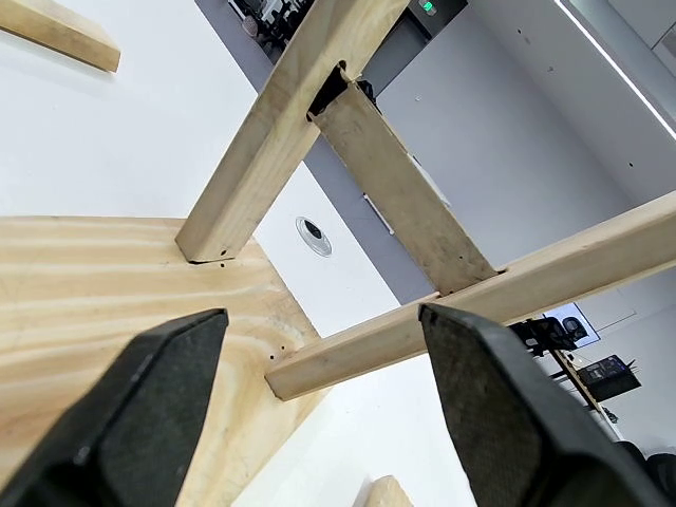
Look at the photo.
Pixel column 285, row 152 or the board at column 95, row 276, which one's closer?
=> board at column 95, row 276
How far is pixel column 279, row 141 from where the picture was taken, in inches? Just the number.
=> 5.8
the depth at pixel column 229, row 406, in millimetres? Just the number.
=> 142
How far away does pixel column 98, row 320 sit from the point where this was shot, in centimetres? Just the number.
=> 12.2
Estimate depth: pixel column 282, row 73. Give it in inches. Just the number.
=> 5.3
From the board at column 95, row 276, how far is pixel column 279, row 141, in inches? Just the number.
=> 3.8
